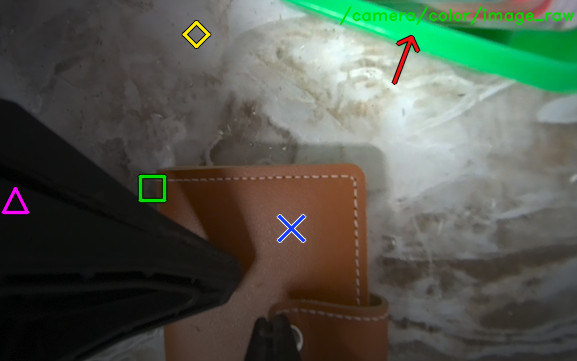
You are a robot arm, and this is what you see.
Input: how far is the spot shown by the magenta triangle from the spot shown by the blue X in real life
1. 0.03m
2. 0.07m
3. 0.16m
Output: 2. 0.07m
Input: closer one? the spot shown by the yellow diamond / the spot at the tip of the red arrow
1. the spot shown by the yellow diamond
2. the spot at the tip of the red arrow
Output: 2. the spot at the tip of the red arrow
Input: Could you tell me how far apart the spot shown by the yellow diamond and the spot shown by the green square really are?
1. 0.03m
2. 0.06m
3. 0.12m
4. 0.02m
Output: 2. 0.06m
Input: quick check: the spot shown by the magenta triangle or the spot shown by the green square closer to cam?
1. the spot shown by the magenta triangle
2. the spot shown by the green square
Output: 1. the spot shown by the magenta triangle
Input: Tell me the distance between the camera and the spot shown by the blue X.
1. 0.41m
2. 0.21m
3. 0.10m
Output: 3. 0.10m
